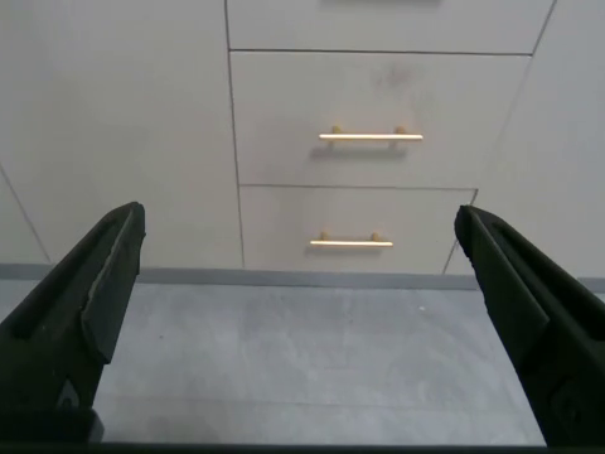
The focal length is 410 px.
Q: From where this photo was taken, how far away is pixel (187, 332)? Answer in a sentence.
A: Pixel (187, 332) sits 81.7 centimeters from the camera.
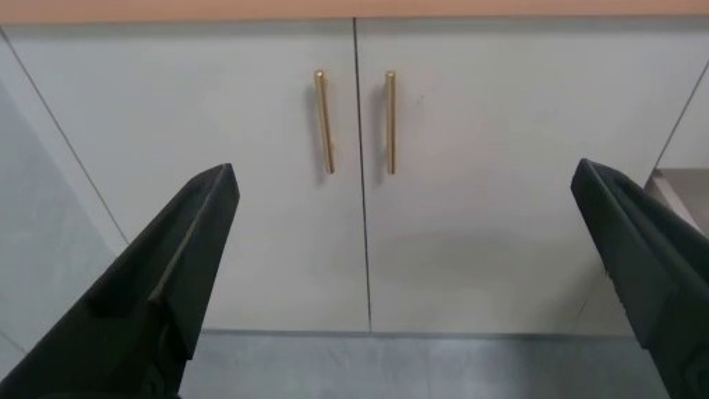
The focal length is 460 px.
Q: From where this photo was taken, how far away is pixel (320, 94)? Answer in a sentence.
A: Pixel (320, 94) sits 51.4 centimeters from the camera.
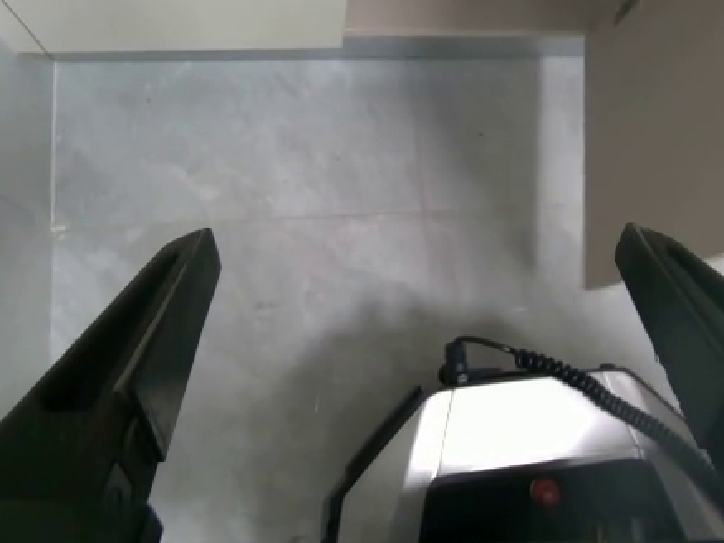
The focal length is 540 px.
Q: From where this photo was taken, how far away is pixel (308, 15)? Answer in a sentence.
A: Pixel (308, 15) sits 70.2 centimeters from the camera.
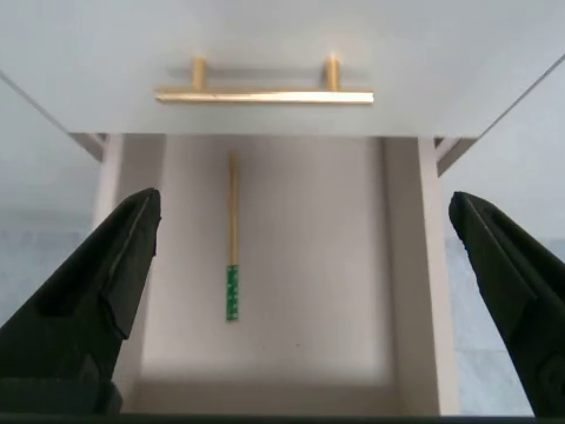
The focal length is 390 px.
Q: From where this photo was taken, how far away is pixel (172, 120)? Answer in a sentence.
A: Pixel (172, 120) sits 30.2 centimeters from the camera.
